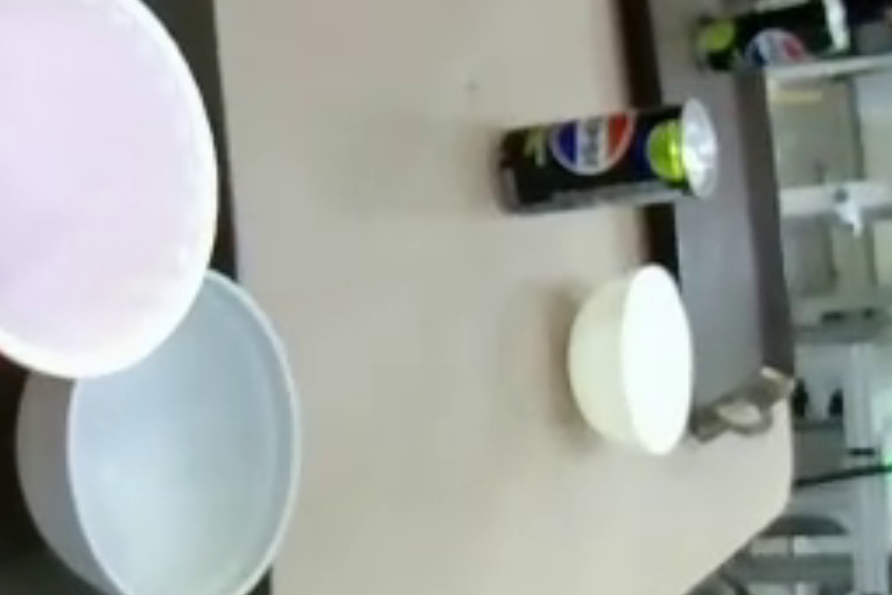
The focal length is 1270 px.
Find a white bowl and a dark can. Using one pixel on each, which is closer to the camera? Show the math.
White bowl: at (155, 463), depth ≈ 44.2 cm
Dark can: at (652, 155), depth ≈ 64.8 cm
Comparison: 44.2 < 64.8
Closer: white bowl
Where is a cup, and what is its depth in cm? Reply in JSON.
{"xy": [1, 190], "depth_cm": 34.8}
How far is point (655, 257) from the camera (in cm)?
90.5
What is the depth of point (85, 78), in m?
0.327
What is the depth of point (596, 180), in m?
0.668
